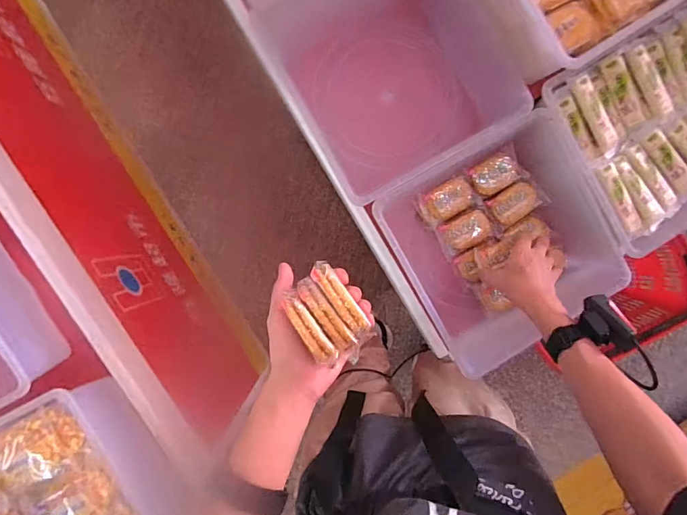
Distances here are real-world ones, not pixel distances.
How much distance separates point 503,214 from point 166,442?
683 mm

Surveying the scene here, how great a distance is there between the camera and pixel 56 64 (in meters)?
1.190

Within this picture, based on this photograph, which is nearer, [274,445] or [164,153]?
[274,445]

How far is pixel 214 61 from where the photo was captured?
136.3 cm

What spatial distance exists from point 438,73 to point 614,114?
11.25 inches

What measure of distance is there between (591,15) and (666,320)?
1062 millimetres

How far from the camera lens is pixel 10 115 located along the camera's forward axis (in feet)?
2.938

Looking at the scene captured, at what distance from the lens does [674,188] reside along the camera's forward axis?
0.602 meters

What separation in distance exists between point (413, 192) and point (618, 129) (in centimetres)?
33.0

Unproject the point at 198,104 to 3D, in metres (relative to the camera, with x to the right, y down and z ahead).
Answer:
(-0.457, -0.491, 1.381)

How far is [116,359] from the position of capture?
0.719m

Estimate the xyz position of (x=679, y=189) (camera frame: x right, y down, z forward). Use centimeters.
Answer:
(52.9, -10.7, 60.2)

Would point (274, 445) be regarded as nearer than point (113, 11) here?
Yes

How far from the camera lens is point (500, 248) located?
0.659 meters

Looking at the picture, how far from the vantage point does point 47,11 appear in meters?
1.353

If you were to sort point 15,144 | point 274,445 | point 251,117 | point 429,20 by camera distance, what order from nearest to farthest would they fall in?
point 274,445, point 429,20, point 15,144, point 251,117

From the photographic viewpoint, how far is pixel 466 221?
2.236ft

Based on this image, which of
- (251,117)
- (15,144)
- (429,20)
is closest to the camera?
(429,20)

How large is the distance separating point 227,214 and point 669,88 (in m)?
1.244

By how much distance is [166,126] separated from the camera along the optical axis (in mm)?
1392

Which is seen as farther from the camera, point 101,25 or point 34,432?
point 101,25

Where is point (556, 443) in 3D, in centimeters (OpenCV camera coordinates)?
(77.1, 66.9, 142.3)

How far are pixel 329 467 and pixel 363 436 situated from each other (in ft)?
0.173
